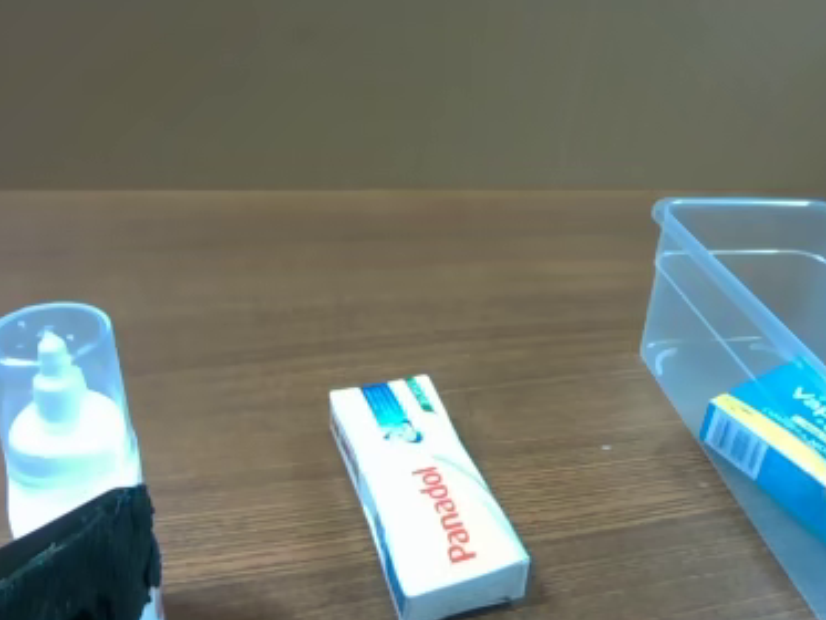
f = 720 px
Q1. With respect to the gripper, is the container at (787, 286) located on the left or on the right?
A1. The container at (787, 286)? right.

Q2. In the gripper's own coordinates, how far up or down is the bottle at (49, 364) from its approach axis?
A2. Go 29 mm down.

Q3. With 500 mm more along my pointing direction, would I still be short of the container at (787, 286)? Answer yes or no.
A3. No.

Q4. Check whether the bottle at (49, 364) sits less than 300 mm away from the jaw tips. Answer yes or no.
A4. Yes.

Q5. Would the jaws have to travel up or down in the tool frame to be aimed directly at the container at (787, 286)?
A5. Move the gripper down.

